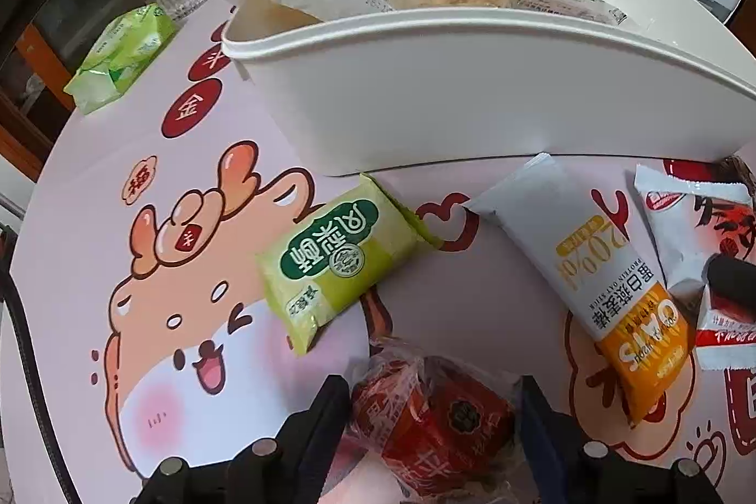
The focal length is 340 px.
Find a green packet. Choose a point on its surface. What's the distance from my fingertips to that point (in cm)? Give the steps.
Where the fingertips would meet: pixel (424, 385), depth ≈ 13.1 cm
Green packet: pixel (317, 271), depth ≈ 12.4 cm
Forward = object depth - fingertip depth = 12.4 - 13.1 = -0.7 cm
Right of the fingertips ≈ -4.1 cm
Down from the fingertips ≈ -4.5 cm
Total distance = sqrt(forward^2 + right^2 + down^2) = sqrt((-0.7)^2 + (-4.1)^2 + (-4.5)^2) = 6.1 cm
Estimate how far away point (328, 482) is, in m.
0.119
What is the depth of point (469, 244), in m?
0.146
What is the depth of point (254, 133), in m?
0.165
